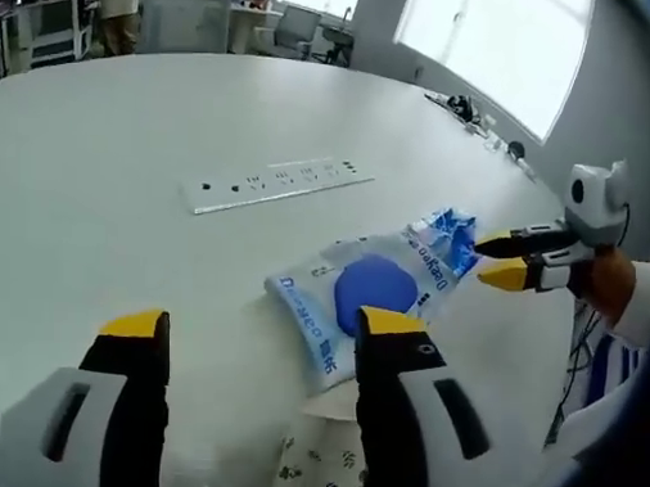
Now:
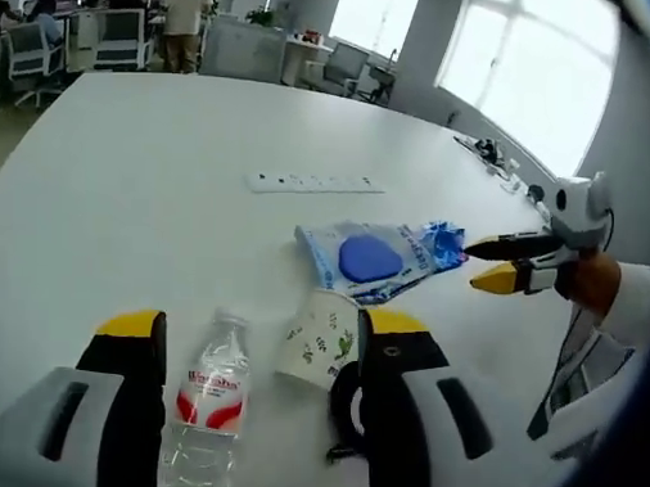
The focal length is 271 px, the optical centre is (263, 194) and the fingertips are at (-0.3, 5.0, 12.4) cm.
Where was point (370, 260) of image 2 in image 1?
[376, 290]
